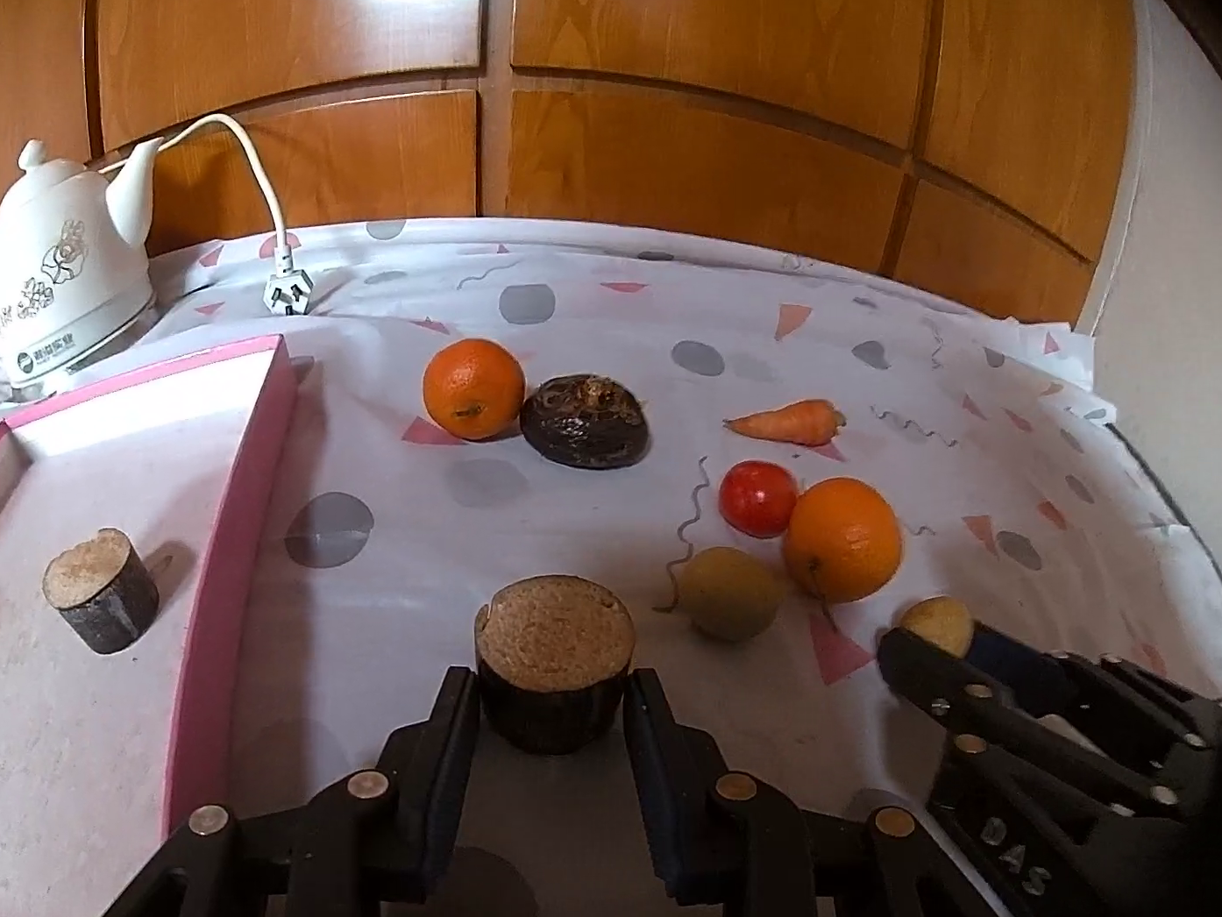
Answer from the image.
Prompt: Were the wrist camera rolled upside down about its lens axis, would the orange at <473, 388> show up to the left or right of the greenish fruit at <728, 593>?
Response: Right

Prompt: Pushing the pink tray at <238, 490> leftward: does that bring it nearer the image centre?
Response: No

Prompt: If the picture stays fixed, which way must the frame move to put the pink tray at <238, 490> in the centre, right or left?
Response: Left

